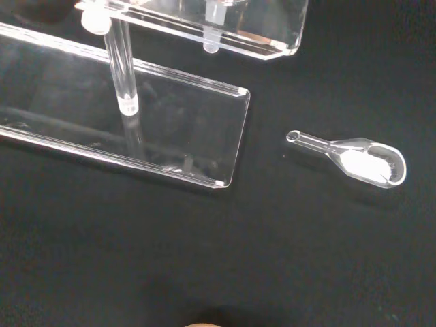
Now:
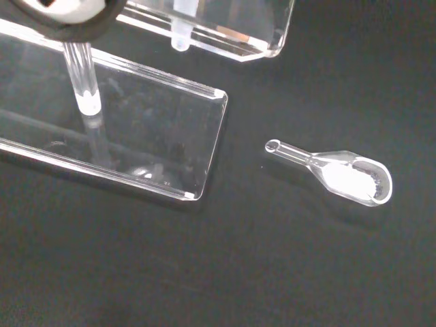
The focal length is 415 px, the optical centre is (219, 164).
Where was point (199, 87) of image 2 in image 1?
[224, 86]
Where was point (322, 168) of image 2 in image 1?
[340, 155]
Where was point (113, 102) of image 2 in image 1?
[148, 104]
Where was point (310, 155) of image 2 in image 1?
[329, 143]
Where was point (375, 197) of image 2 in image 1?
[390, 179]
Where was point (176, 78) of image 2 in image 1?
[203, 79]
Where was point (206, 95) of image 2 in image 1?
[230, 93]
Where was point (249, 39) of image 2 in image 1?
[271, 41]
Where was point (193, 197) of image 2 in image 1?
[223, 185]
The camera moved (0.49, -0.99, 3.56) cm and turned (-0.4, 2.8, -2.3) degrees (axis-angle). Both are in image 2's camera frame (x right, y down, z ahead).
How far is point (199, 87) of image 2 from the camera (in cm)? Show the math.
Match in image 1: (224, 86)
Lens distortion: small
Corrected for the turn = (224, 86) rotated by (0.4, -2.8, 2.3) degrees = (207, 83)
Shift in x = 207 − 199 = 8 px, too small to triangulate
Estimated depth ≈ 34.6 cm
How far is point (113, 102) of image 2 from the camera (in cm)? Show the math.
Match in image 1: (148, 104)
Lens distortion: small
Corrected for the turn = (148, 104) rotated by (0.4, -2.8, 2.3) degrees = (129, 97)
Shift in x = 129 − 113 = 16 px
Pixels from centre = 129 − 219 = -90 px
Depth = (focal length × move right − pixels from centre × move ahead) / shift = (415 × 0.49 − (-90) × 3.56) / 16 = (203.35 − (-320.4)) / 16 = 523.75 / 16 = 32.7 cm
